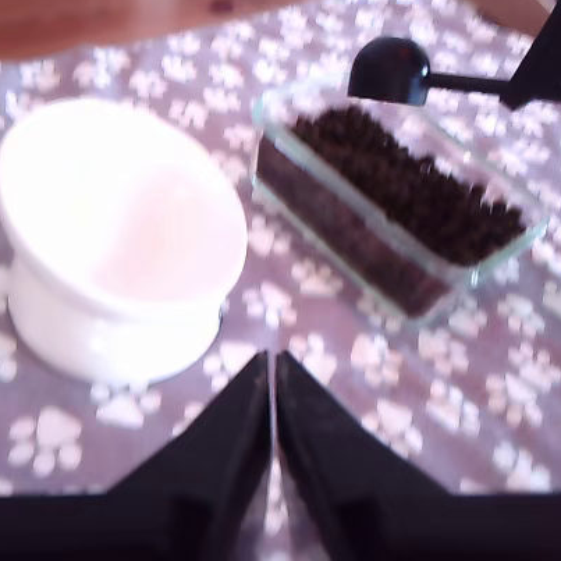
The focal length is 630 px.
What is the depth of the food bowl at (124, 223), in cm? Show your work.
Physical size ≈ 15.0 cm
Opposite edges: (109, 104), (140, 383)
Size in pixels = √((140 - 109)² + (383 - 104)²) = 281 px
Distance from the camera = focal length · physical size / size in pixels = 630 · 15.0 / 281 = 33.6 cm
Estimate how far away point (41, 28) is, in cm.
54.4
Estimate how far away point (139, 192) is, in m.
0.356
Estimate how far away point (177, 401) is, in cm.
32.1
